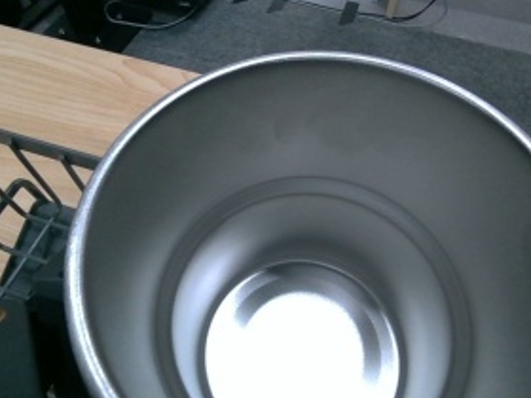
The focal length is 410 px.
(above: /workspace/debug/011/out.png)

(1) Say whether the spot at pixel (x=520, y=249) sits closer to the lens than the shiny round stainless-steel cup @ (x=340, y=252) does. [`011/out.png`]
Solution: yes
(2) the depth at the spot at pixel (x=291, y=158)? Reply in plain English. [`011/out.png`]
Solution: It's about 8.7cm away.
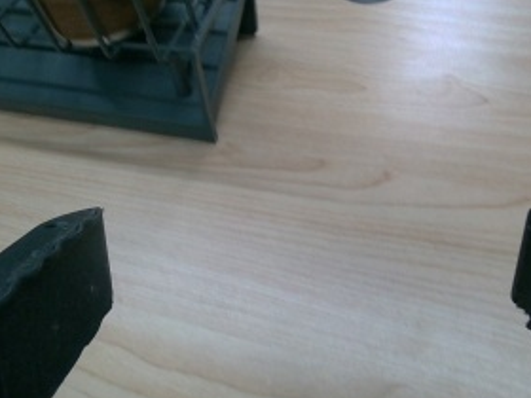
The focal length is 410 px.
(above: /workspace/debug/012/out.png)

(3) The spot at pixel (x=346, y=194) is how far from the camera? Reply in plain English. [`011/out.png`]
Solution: Looks like 9.2cm.
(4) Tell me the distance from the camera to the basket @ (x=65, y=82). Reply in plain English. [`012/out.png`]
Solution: Around 23.8cm.
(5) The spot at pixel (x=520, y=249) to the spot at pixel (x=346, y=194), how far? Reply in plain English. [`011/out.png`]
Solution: Around 3.7cm.
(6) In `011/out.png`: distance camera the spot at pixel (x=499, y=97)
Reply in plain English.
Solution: It's roughly 121.9cm from the lens.
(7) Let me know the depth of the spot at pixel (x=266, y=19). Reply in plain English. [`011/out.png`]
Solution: I'd say 144.1cm.
